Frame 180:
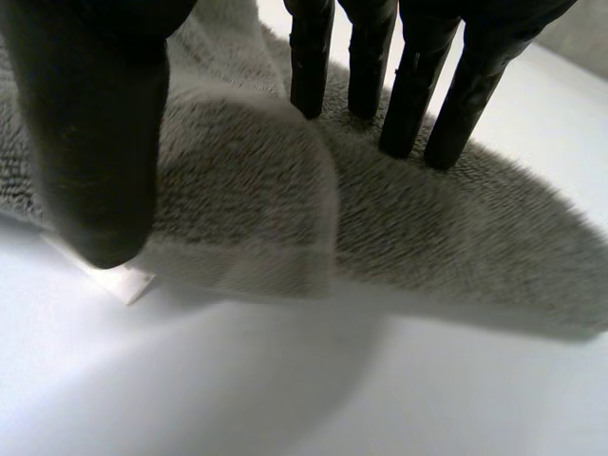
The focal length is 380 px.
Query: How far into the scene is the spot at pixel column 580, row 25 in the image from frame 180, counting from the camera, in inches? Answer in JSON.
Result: {"result_in": 22.1}
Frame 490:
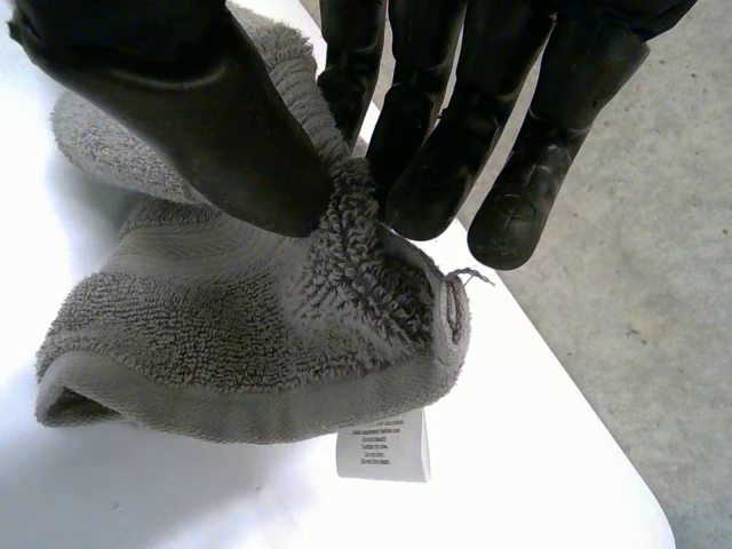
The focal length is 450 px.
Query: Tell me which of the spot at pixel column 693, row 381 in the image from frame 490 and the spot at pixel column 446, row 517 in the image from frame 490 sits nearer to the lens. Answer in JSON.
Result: {"result": "spot at pixel column 446, row 517 in the image from frame 490"}
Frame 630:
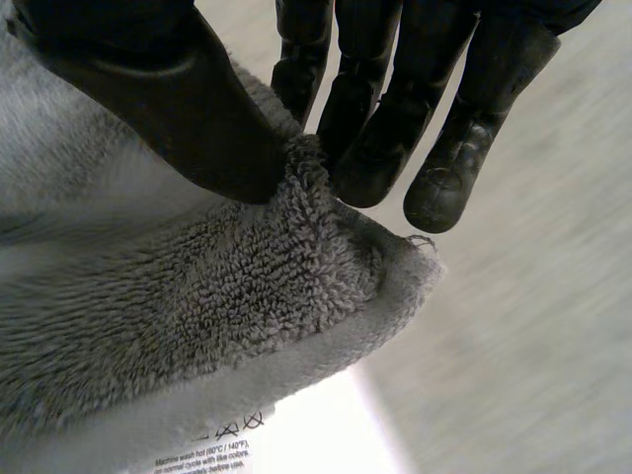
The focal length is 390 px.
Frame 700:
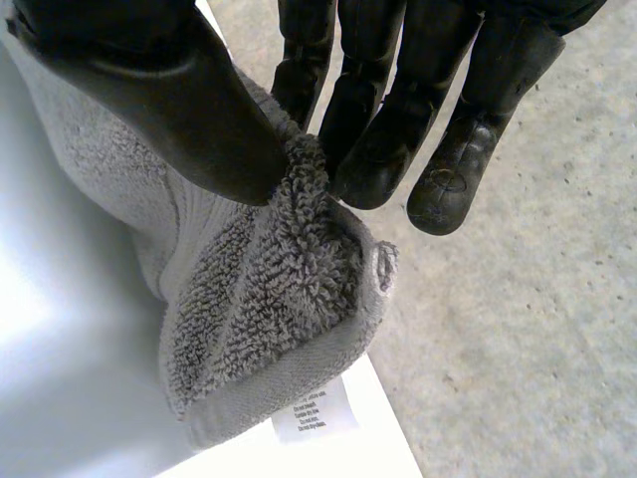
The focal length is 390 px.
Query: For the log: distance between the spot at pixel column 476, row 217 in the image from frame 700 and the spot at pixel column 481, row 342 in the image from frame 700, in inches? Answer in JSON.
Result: {"result_in": 7.5}
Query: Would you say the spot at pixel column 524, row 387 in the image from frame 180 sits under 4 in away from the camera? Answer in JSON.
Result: {"result": false}
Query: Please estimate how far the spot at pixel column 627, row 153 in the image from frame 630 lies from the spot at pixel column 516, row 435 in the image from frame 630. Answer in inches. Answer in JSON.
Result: {"result_in": 15.5}
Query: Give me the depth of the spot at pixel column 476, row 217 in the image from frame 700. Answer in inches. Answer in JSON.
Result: {"result_in": 23.8}
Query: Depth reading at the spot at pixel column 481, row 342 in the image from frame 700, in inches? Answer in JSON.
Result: {"result_in": 23.3}
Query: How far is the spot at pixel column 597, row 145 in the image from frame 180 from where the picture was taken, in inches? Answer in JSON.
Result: {"result_in": 16.2}
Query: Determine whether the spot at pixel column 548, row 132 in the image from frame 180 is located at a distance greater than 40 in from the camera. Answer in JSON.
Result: {"result": false}
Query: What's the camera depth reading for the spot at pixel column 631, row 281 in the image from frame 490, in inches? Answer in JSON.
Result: {"result_in": 23.8}
